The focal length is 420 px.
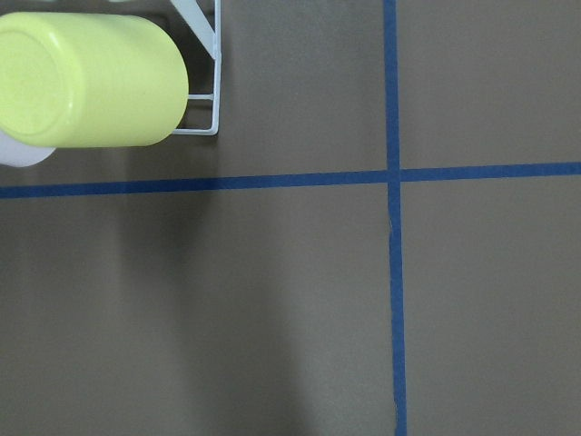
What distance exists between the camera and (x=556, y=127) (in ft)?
1.06

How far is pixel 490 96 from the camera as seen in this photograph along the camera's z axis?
326mm

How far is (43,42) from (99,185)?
0.19m

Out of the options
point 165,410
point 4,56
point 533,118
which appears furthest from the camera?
point 165,410

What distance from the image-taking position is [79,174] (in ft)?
1.13

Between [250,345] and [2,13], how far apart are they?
0.34 metres

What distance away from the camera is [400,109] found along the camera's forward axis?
330 millimetres

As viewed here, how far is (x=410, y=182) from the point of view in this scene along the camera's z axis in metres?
0.33

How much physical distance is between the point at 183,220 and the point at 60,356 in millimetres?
156

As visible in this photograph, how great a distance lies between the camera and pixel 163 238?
34.4cm

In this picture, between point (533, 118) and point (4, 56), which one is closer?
point (4, 56)

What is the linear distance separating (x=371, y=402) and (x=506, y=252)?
0.16 meters

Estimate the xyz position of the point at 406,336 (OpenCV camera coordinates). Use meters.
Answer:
(0.092, 0.096, 0.336)

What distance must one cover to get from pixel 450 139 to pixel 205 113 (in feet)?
0.64

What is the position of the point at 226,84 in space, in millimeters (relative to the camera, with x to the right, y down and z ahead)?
(-52, -106, 337)

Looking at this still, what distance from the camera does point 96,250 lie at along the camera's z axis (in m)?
0.35

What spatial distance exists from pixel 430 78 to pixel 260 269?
202 millimetres

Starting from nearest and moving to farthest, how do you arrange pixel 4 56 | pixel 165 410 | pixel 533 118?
pixel 4 56 → pixel 533 118 → pixel 165 410

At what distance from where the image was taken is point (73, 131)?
0.19 m

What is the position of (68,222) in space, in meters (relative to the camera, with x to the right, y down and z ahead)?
(-0.185, 0.005, 0.347)

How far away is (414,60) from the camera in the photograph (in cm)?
32.9

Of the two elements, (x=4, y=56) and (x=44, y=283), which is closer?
(x=4, y=56)
